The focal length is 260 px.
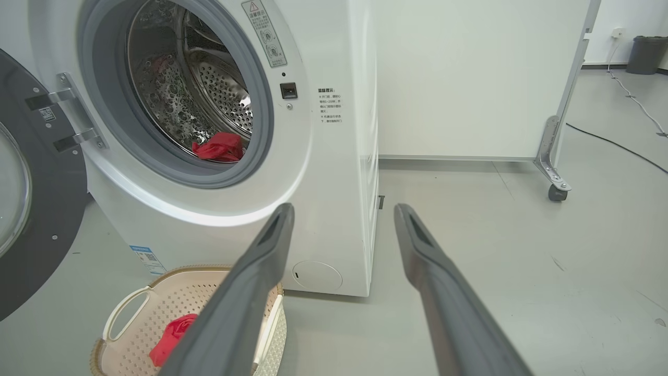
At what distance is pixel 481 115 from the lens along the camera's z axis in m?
0.831

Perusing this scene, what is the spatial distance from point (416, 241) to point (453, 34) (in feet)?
2.789

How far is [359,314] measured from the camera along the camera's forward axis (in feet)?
1.842

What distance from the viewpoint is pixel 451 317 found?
0.222 ft

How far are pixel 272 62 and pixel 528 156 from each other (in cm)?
93.5

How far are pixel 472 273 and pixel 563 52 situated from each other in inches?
26.02

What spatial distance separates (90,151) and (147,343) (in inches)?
14.65

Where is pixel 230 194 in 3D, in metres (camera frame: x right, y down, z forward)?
(-0.189, -0.021, 0.474)

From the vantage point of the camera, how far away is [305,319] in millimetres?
564

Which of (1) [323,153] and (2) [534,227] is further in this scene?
(2) [534,227]

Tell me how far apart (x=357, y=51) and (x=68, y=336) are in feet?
2.837

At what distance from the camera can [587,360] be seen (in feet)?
1.423

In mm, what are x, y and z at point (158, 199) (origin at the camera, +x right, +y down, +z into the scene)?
(-353, -11, 516)

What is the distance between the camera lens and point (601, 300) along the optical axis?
0.519 metres

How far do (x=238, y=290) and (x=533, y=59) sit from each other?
970 millimetres

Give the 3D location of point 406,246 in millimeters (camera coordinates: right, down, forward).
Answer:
(28, 16, 99)

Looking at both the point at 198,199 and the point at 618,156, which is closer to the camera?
the point at 198,199

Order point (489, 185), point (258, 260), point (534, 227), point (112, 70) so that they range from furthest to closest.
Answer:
point (489, 185) → point (534, 227) → point (112, 70) → point (258, 260)

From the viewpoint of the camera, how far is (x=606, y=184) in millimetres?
835

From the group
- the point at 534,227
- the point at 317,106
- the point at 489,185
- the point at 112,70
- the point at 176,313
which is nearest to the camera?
the point at 317,106

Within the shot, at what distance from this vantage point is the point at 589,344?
454 mm

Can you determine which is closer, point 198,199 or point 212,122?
point 198,199

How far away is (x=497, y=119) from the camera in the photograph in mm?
829
